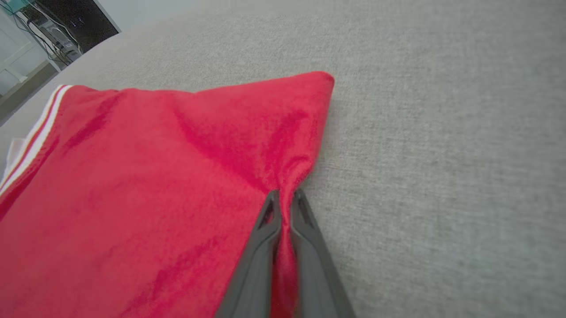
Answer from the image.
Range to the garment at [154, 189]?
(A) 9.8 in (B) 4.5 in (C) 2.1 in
B
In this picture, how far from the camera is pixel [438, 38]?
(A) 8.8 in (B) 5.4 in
B
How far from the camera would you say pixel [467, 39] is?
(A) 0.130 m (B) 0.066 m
A
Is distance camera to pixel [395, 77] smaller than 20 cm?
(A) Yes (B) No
A
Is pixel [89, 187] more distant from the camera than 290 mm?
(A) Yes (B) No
B
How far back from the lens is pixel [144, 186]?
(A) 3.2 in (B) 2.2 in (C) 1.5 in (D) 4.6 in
D
